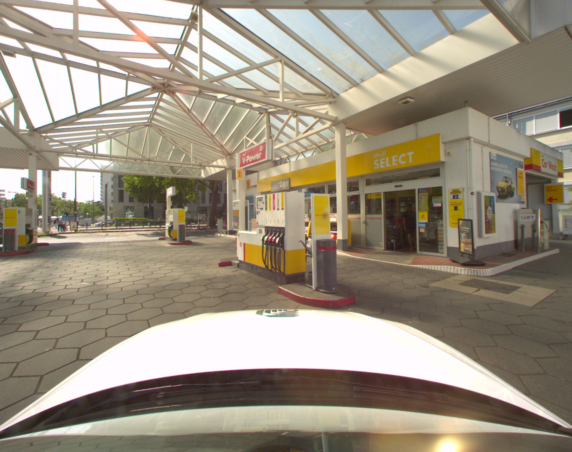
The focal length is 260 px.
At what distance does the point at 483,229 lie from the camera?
785 cm

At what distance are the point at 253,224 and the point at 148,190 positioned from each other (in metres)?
60.1

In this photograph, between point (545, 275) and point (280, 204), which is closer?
point (280, 204)

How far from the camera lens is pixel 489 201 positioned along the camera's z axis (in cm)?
807

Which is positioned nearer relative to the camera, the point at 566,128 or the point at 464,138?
the point at 464,138

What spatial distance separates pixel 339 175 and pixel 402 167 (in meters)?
2.21

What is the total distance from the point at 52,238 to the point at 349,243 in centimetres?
2238

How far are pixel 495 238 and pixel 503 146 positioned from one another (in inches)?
117

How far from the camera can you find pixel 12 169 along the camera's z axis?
1649 centimetres

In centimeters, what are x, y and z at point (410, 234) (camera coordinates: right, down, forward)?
(468, 30, 1006)

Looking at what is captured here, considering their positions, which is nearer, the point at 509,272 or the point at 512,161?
the point at 509,272

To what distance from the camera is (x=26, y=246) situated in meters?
11.1

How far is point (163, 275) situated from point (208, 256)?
2.88m

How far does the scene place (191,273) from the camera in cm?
686

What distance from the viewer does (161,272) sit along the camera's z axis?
695 centimetres

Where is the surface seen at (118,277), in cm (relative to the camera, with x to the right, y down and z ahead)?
(-415, 126, 632)

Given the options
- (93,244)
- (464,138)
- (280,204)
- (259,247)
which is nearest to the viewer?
(280,204)

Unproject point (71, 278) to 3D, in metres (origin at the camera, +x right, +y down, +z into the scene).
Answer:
(-5.33, 1.28, 6.26)

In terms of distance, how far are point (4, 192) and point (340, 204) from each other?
30.2m

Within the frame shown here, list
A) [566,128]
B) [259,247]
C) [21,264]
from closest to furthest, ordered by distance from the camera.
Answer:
[259,247], [21,264], [566,128]

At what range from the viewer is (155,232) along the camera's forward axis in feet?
85.0

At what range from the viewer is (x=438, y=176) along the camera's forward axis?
8.19 m

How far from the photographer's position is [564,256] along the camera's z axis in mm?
9063
